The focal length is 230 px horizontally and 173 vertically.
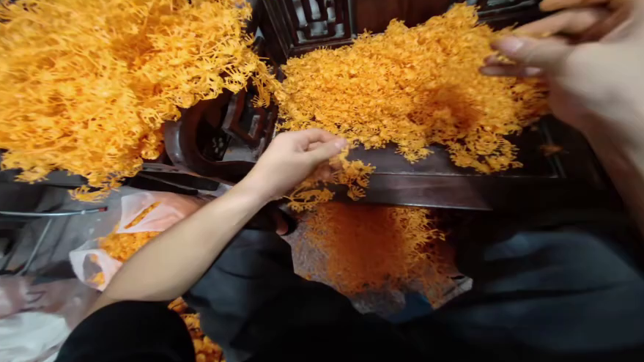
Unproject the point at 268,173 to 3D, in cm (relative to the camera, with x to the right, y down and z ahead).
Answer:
(-5.6, -1.0, 22.8)

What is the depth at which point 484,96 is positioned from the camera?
0.40 meters

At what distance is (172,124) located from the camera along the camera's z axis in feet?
0.85

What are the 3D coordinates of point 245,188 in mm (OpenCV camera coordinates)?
(-80, 9, 230)

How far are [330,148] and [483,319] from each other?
13.32 inches

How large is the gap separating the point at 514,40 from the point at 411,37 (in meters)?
0.30

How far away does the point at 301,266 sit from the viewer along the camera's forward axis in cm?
74.9

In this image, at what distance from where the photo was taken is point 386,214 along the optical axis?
22.31 inches

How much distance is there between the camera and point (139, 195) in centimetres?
60.8

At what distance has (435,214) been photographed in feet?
2.01

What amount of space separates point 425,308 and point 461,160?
467 mm

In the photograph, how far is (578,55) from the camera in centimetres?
16.5

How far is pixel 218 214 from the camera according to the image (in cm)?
23.2

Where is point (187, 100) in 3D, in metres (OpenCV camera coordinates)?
(-0.164, -0.129, 0.247)

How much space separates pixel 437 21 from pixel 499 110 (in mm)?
247

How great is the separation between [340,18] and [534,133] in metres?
0.48

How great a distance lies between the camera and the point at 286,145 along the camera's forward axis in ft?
0.77
